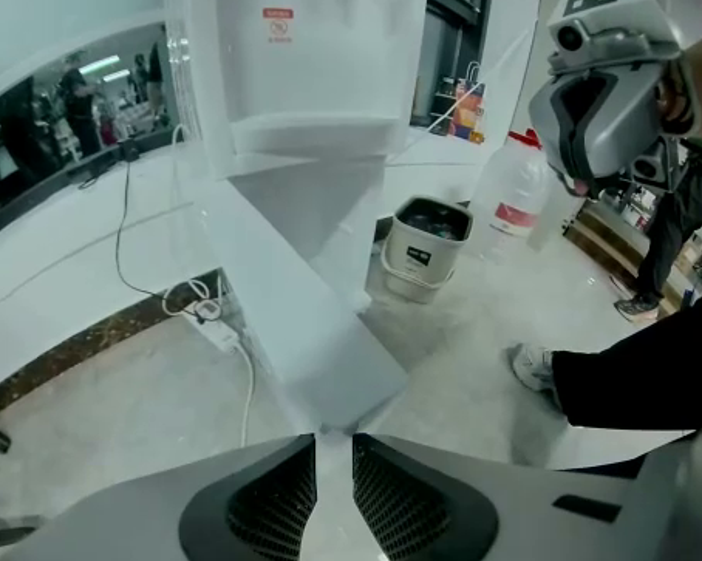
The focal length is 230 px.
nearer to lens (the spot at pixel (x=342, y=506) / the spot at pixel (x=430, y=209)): spot at pixel (x=342, y=506)
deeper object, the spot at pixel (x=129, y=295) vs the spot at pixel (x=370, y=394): spot at pixel (x=129, y=295)
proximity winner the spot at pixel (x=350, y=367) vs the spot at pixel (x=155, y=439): spot at pixel (x=350, y=367)
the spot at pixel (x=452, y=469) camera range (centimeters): 5.9
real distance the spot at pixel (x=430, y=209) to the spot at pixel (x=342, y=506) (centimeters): 82.3
